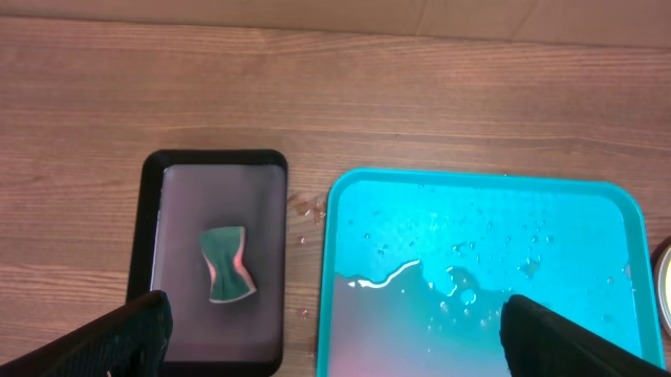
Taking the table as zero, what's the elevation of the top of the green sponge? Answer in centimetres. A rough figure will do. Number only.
3
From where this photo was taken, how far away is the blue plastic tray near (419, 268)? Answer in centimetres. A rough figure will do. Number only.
44
